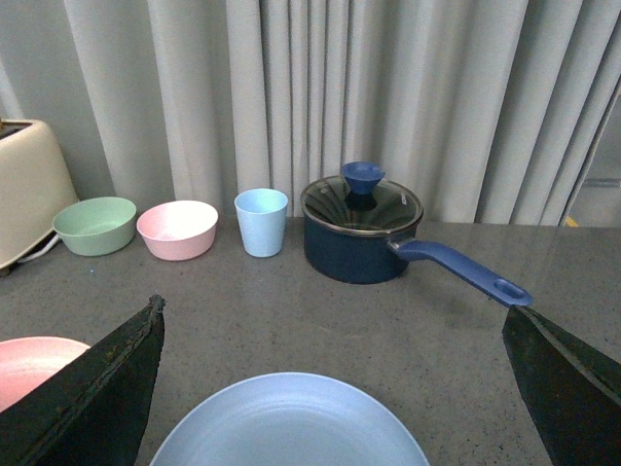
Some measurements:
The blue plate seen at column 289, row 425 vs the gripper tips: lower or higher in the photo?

Lower

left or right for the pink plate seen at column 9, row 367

Left

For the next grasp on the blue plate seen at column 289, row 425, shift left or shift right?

Left

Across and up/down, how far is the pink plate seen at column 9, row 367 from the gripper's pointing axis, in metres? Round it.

Left: 0.29 m, down: 0.25 m

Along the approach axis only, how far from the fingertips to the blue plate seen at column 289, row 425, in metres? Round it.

0.15 m

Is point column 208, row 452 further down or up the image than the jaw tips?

Down

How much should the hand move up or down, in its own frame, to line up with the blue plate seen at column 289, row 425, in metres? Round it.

Down: 0.27 m

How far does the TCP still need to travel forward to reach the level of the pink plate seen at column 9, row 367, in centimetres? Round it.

20 cm

